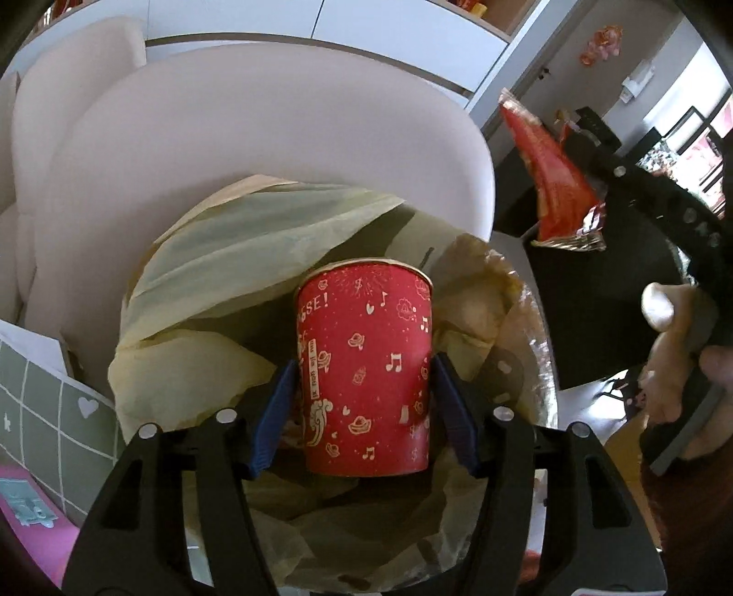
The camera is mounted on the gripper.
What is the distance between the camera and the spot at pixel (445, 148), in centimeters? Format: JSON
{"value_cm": 17.6}
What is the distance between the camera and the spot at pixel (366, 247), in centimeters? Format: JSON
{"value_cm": 17.3}
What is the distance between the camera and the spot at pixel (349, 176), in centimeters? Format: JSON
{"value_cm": 17.0}
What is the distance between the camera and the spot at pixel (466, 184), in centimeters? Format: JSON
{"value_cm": 19.8}
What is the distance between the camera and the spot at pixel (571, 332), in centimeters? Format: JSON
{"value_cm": 129.3}
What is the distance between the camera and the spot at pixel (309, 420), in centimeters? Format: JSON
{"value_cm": 10.0}
